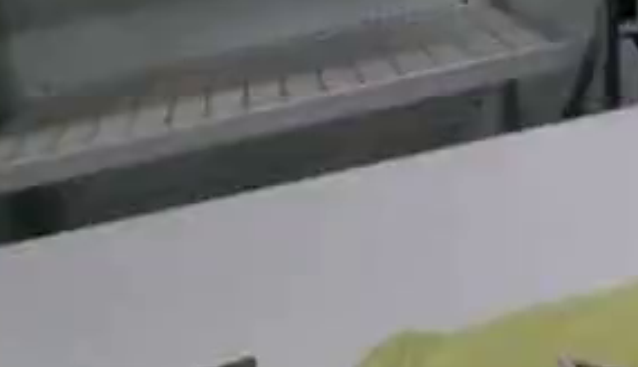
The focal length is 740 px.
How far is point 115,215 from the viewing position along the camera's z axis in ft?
4.720

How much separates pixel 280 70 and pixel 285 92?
13.1 centimetres

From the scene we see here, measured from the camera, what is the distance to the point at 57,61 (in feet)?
4.418

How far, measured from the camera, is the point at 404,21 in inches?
53.41

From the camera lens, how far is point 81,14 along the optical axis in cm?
132.4

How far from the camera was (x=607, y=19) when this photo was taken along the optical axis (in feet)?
3.136

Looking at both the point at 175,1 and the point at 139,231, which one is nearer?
the point at 139,231

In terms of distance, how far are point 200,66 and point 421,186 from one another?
0.852 metres

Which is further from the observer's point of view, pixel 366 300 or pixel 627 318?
pixel 366 300

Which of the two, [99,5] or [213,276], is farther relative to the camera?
[99,5]

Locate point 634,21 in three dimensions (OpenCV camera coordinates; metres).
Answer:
(0.552, -0.283, 1.261)

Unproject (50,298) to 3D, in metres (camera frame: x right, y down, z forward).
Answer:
(-0.183, 0.079, 0.516)

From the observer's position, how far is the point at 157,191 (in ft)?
4.689

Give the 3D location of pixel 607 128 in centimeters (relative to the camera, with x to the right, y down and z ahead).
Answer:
(23.5, -4.4, 58.7)

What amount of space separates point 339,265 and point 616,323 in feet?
0.586

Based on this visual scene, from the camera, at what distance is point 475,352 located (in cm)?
36.7

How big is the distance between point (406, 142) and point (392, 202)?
0.913m

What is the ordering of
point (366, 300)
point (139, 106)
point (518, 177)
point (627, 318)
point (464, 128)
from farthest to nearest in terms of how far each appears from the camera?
1. point (464, 128)
2. point (139, 106)
3. point (518, 177)
4. point (366, 300)
5. point (627, 318)

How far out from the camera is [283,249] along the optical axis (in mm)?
513

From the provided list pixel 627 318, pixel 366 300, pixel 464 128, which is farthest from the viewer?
pixel 464 128

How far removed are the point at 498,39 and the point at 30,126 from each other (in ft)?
2.513

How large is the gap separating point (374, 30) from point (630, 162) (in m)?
0.872

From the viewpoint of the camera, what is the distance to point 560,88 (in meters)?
1.526
